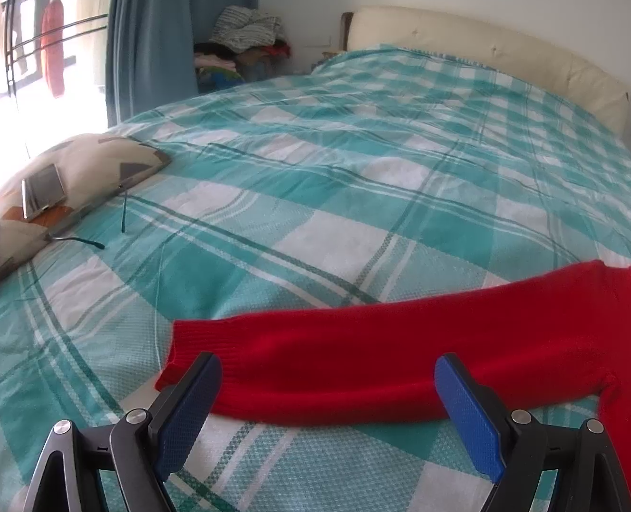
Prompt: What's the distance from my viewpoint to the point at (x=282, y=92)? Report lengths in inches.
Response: 33.0 inches.

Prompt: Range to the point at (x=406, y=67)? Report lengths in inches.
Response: Somewhere near 43.7 inches.

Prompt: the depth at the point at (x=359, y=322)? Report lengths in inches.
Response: Estimated at 7.4 inches.

